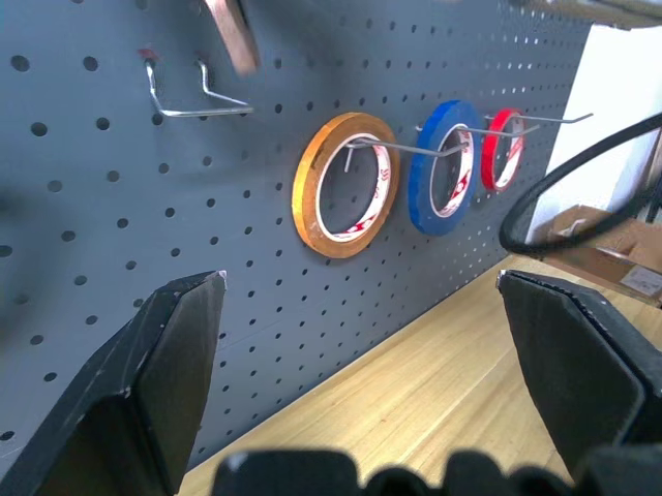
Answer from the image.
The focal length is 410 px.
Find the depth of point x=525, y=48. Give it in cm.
44.3 cm
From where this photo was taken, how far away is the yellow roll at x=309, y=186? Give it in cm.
28.4 cm
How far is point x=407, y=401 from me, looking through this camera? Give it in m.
0.364 m
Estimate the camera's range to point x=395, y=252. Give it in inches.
16.7 in
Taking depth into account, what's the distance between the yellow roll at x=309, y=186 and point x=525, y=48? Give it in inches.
13.1 in
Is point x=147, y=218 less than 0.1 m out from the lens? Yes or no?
no
